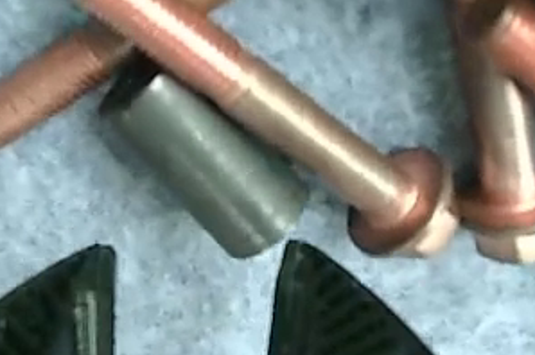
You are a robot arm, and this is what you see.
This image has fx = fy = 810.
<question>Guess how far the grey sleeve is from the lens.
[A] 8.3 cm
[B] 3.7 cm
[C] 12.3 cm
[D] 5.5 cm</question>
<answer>C</answer>
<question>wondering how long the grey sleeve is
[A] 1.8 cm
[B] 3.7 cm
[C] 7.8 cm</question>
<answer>B</answer>
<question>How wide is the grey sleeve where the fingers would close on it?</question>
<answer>1.4 cm.</answer>
